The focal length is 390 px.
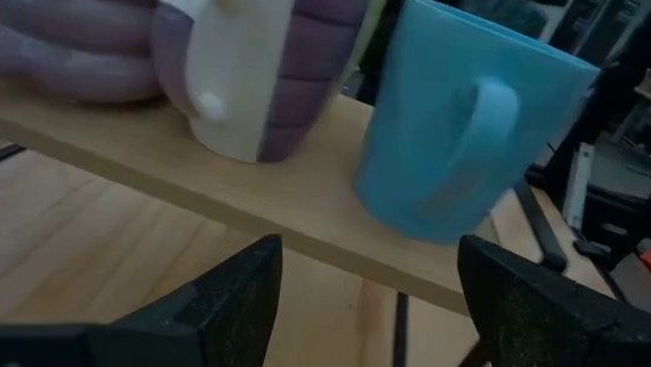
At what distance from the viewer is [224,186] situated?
178 mm

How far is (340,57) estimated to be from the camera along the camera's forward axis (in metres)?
0.179

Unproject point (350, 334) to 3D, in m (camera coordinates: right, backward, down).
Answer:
(0.020, -0.304, 0.120)

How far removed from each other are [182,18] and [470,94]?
0.338ft

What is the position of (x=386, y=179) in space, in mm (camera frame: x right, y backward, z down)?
(29, -182, -2)

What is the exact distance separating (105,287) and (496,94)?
28.1cm

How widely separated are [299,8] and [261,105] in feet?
0.148

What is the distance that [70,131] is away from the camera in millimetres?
178

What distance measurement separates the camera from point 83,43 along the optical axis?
6.78 inches

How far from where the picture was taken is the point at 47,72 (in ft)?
0.567

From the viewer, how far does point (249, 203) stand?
0.570ft

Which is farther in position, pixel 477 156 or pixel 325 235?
pixel 325 235

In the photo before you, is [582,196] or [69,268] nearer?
[69,268]

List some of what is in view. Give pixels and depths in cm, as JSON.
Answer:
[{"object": "purple mug", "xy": [256, 53], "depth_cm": 16.0}, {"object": "blue mug", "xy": [470, 125], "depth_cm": 12.3}]

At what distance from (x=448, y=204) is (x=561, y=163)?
0.618 meters

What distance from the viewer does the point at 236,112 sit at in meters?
0.178

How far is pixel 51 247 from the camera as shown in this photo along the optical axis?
0.951 feet
